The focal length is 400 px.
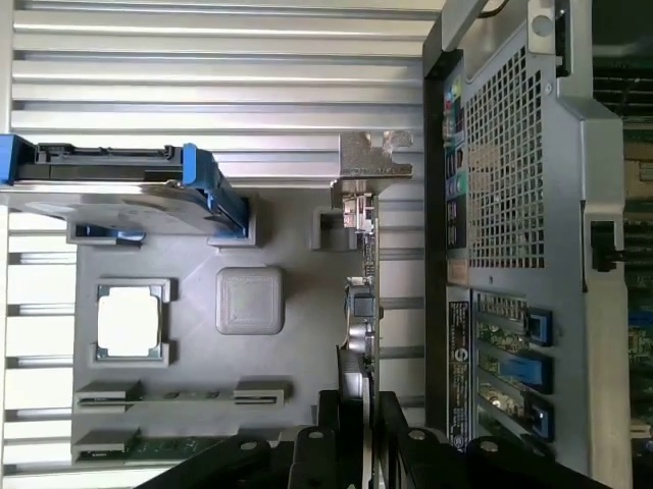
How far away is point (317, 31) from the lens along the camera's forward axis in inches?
12.98

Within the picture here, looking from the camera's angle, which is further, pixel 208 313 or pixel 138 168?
pixel 208 313

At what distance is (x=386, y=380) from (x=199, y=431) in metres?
0.148

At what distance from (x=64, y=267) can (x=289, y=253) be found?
175 millimetres

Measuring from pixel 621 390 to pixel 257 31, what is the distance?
337 mm

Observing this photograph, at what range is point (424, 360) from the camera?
307 mm

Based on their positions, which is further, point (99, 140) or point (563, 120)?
point (99, 140)

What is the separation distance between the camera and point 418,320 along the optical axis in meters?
0.323

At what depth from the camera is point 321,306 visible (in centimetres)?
31.5

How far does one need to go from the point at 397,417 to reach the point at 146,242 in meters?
0.258

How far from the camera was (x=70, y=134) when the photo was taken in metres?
0.316

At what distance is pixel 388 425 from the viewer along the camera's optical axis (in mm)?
108

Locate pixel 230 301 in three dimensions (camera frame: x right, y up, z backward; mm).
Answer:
(-41, -22, -171)

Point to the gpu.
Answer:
(364, 269)

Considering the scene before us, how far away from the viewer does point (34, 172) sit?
0.521 feet

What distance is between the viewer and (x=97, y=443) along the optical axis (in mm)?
278

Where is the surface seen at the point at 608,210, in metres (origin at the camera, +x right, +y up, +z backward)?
(0.110, 0.015, -0.154)

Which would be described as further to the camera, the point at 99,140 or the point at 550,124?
the point at 99,140

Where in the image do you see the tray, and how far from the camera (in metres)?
(184, 245), 0.310 metres
